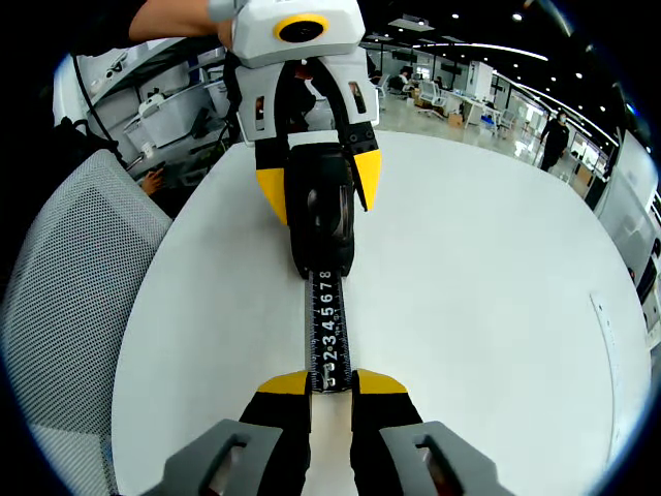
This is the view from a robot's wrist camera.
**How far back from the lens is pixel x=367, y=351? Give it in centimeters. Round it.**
13 cm

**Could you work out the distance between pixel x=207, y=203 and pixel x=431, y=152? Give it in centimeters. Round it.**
39 cm

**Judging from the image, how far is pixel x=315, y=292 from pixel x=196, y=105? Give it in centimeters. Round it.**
134 cm

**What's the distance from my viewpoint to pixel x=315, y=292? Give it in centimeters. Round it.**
14 cm

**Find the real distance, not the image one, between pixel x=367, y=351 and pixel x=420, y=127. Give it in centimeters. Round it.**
350 cm

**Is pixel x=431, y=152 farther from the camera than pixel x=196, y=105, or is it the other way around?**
pixel x=196, y=105

